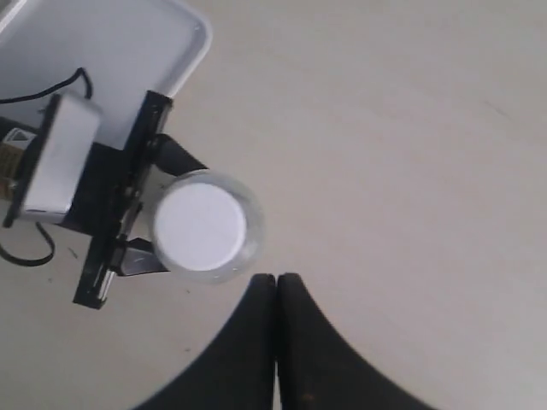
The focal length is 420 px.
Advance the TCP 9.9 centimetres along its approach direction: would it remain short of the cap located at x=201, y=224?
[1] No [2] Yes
1
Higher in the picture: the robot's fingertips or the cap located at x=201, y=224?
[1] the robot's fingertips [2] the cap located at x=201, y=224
2
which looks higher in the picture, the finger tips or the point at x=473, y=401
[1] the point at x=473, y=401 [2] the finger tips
2
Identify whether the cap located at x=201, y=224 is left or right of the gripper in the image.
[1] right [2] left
2
